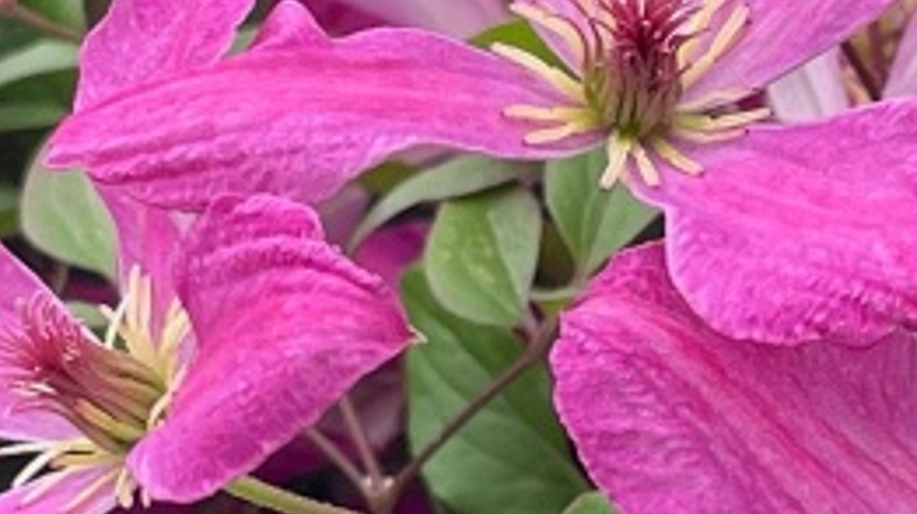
Compute the depth of the clematis petal near (306,113) in camera coordinates. Measure in mm. A rough figure will do. Say it as you would aloud.
Three hundred fifty-three millimetres.
How long is the clematis petal near (306,113), measured along its longest visible side? Measure in mm. A rough figure will do. Say it as you would aloud.
Forty-six millimetres.
Please report the distance between the lens and the magenta flower in background near (652,26). Measure in mm. A rough figure will do. Say it as you would aloud.
Three hundred seventy-two millimetres.
